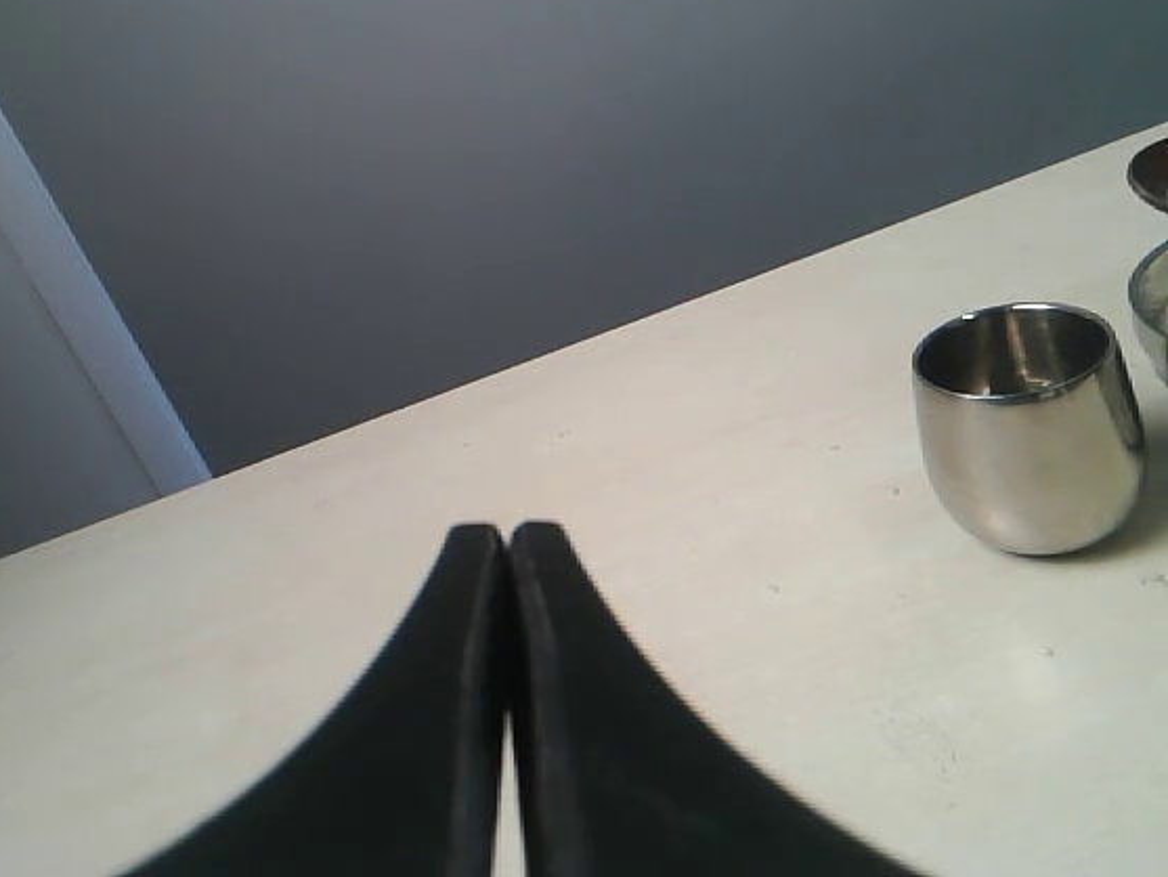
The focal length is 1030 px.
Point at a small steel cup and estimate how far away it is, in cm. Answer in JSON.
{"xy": [1028, 426], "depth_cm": 37.2}
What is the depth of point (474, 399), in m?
0.72
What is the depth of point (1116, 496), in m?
0.38
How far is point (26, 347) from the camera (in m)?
0.97
